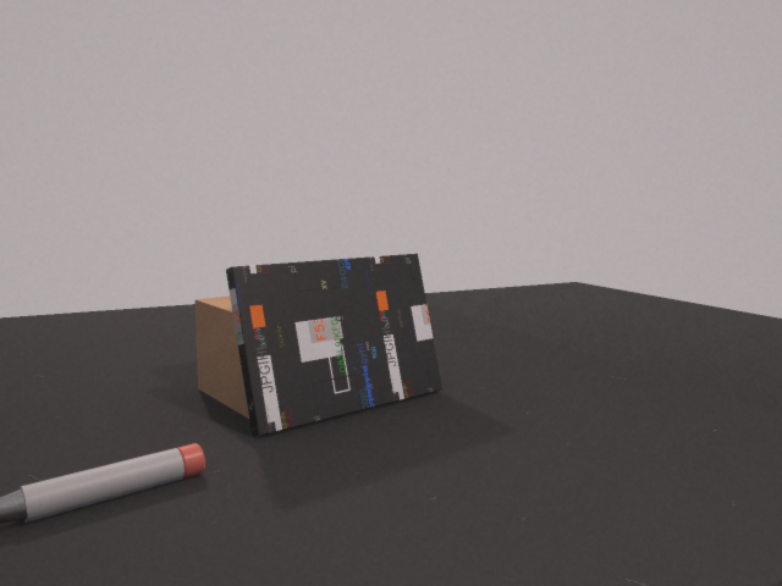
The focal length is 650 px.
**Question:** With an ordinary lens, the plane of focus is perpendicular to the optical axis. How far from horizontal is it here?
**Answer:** 81 deg

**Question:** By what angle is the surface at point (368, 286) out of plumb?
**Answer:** 17 deg

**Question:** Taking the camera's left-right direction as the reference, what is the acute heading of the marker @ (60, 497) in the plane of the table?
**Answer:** 39 deg

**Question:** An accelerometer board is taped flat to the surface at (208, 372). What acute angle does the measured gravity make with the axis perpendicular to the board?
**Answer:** 90 deg

